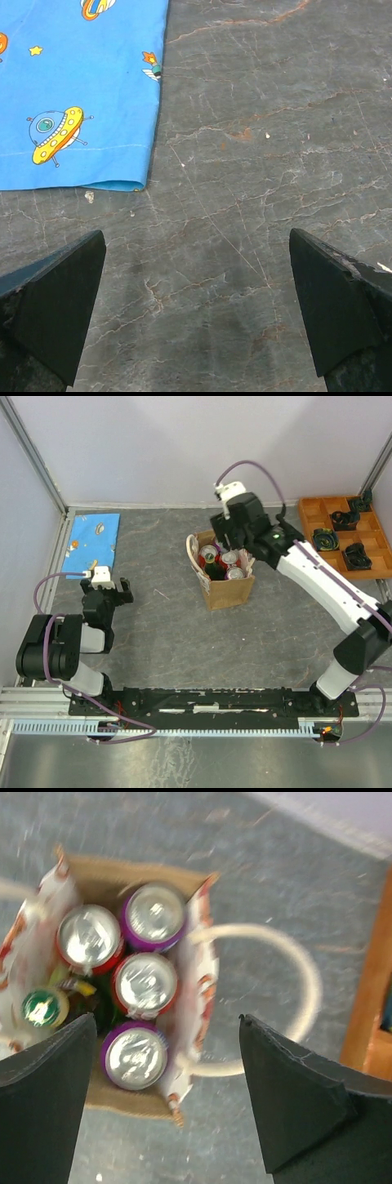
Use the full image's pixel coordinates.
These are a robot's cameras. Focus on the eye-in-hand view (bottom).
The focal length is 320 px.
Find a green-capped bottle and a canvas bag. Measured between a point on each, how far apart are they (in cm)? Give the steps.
Green-capped bottle: at (44, 1007), depth ≈ 20.4 cm
Canvas bag: at (130, 874), depth ≈ 27.4 cm
Difference in the image plane ≈ 12.0 cm
Depth difference = 27.4 - 20.4 = 7.0 cm
Distance = sqrt(difference in the image plane^2 + depth difference^2) = sqrt(12.0^2 + 7.0^2) = 13.9 cm
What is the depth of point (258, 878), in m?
0.444
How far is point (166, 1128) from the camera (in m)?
0.401
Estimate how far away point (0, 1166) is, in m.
0.070
